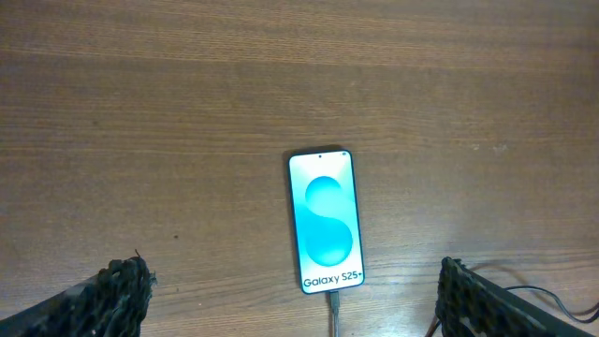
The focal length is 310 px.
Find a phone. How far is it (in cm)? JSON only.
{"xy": [321, 171], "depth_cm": 34.7}
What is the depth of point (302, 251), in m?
0.342
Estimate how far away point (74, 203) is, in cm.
30.9
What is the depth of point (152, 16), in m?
0.329
